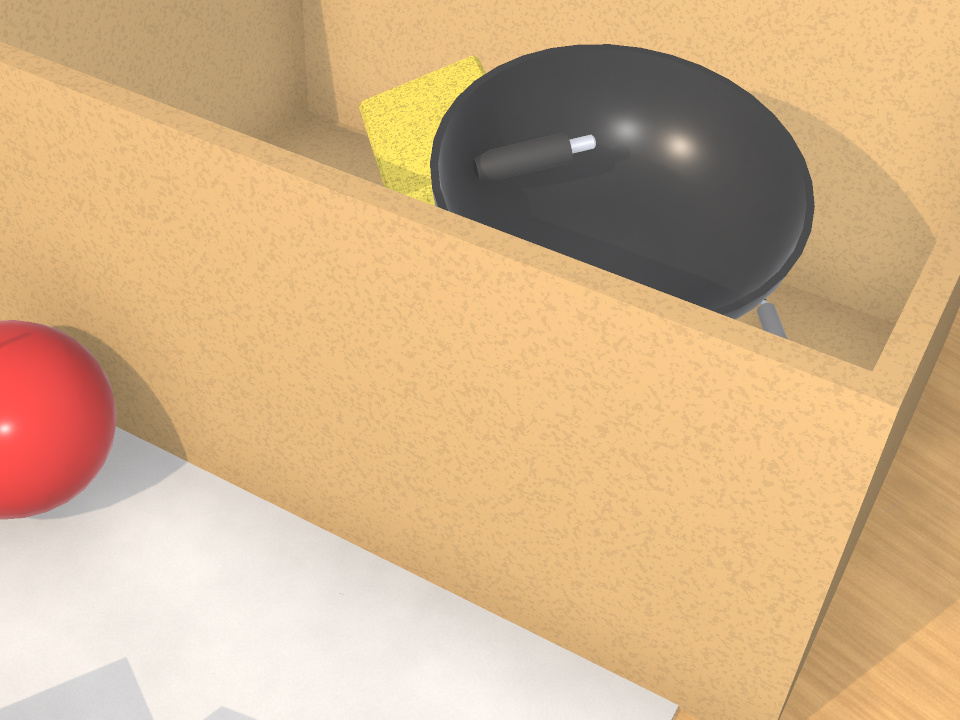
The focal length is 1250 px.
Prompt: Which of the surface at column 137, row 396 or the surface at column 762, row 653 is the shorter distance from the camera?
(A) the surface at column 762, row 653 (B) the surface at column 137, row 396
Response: A

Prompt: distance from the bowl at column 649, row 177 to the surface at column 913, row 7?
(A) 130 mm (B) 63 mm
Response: A

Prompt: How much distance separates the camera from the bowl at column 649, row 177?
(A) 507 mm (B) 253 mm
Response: A

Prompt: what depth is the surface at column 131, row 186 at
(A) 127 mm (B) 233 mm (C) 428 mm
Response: C

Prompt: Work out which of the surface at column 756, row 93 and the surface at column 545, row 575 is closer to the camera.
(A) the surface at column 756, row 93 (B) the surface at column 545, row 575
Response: B

